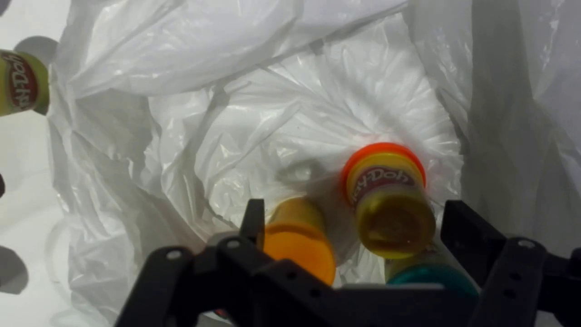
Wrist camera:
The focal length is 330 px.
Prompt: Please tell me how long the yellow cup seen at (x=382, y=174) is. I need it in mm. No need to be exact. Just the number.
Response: 67

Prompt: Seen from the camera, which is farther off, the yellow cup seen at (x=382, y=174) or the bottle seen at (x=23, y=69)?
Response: bottle

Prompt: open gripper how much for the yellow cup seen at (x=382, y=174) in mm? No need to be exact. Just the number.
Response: 36

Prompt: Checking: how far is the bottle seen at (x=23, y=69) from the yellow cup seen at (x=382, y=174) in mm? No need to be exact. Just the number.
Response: 227

